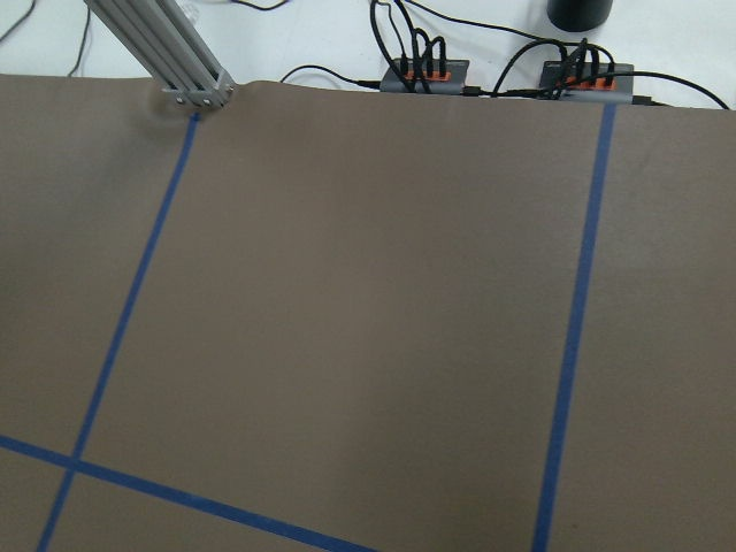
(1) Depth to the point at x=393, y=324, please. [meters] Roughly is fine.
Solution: About 0.44 meters.
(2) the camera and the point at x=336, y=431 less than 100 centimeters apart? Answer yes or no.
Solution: Yes.
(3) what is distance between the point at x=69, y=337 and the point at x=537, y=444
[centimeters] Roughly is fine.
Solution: About 43 centimeters.
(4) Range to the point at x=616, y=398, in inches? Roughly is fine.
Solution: About 15 inches.
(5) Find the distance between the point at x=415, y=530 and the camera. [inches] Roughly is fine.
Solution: About 15 inches.
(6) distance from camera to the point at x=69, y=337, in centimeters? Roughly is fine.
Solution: About 51 centimeters.
